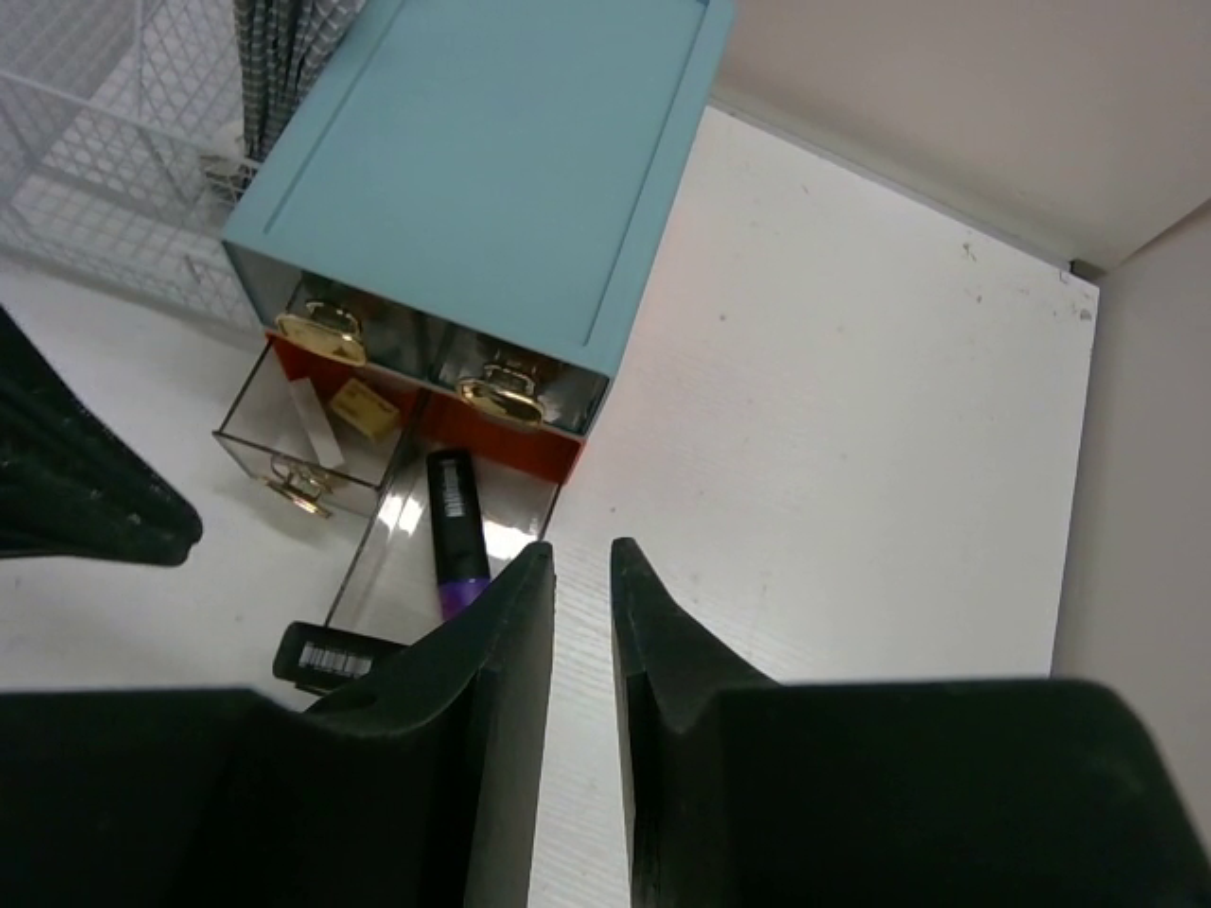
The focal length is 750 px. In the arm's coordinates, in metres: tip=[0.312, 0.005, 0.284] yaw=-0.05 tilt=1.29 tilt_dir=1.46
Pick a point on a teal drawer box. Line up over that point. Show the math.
Teal drawer box: at (447, 226)
Where the gripper would land: (500, 696)
Error right in the picture ≈ -0.038 m
Error up in the picture ≈ 0.168 m
Picture right, in the arm's axes = (cos(yaw), sin(yaw)) = (cos(-0.05), sin(-0.05)) = (0.999, -0.050)
Picture up, in the arm's axes = (-sin(yaw), cos(yaw)) = (0.050, 0.999)
Move = error right * picture right + error up * picture up = -0.038 * (0.999, -0.050) + 0.168 * (0.050, 0.999) = (-0.030, 0.170) m
New position = tip + move = (0.312, 0.005) + (-0.030, 0.170) = (0.282, 0.175) m
Length of the move = sqrt((-0.030)^2 + 0.170^2) = 0.173 m
Lined up already (within 0.02 m)? 0.173 >= 0.02, so no
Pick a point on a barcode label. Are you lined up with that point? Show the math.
Barcode label: at (347, 663)
Where the gripper would land: (500, 696)
Error right in the picture ≈ -0.068 m
Error up in the picture ≈ 0.006 m
Picture right, in the arm's axes = (cos(yaw), sin(yaw)) = (cos(-0.05), sin(-0.05)) = (0.999, -0.050)
Picture up, in the arm's axes = (-sin(yaw), cos(yaw)) = (0.050, 0.999)
Move = error right * picture right + error up * picture up = -0.068 * (0.999, -0.050) + 0.006 * (0.050, 0.999) = (-0.068, 0.009) m
New position = tip + move = (0.312, 0.005) + (-0.068, 0.009) = (0.244, 0.014) m
Length of the move = sqrt((-0.068)^2 + 0.009^2) = 0.069 m
Lined up (within 0.02 m)? 0.069 >= 0.02, so no
